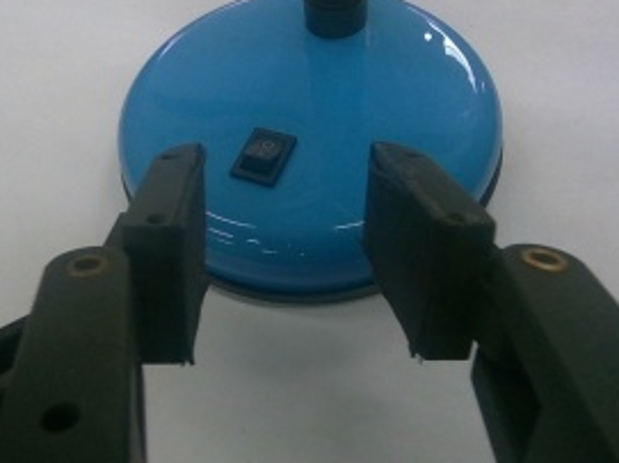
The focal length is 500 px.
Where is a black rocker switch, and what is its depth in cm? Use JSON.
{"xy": [266, 156], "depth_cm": 15.9}
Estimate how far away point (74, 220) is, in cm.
18.9
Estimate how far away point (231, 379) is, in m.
0.15
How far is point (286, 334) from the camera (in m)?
0.15
